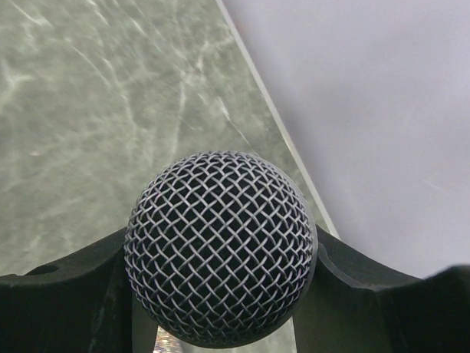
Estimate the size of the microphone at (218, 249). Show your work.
Physical size ≈ 5.1 cm
Edge pixels: (167, 330), (273, 166)
Apparent size = √((273 − 167)² + (330 − 166)²) = 195 px
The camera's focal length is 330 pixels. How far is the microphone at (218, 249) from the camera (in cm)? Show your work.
Depth = focal length × physical size ÷ apparent size = 330 × 5.1 ÷ 195 = 8.6 cm
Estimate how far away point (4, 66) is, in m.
0.325
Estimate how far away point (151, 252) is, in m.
0.081
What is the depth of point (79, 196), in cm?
33.0
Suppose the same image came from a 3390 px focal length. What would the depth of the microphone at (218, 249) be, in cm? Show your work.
Depth = focal length × physical size ÷ apparent size = 3390 × 5.1 ÷ 195 = 88.7 cm
